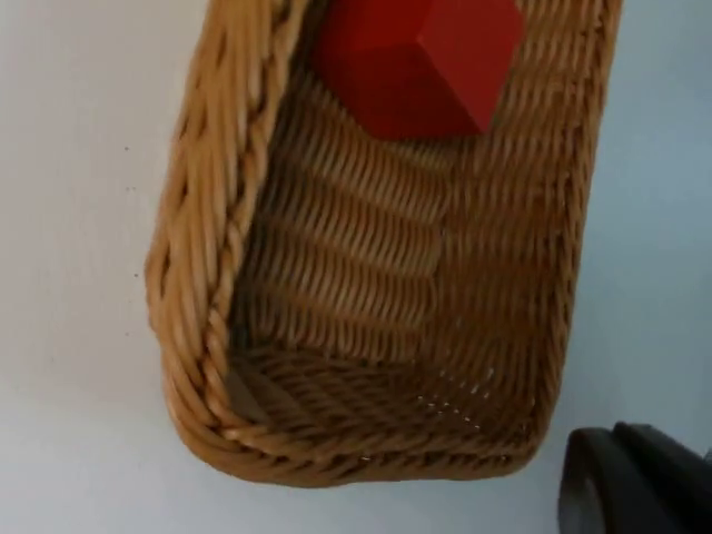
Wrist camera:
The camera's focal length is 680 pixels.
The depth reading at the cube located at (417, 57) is 22.6 cm.
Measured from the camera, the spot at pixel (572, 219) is 29.8 cm away.
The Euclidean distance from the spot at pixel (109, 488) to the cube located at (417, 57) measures 17.2 cm.
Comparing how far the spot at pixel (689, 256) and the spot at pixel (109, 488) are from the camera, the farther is the spot at pixel (689, 256).
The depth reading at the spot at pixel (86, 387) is 21.3 cm.
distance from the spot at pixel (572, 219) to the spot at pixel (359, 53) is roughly 12.3 cm
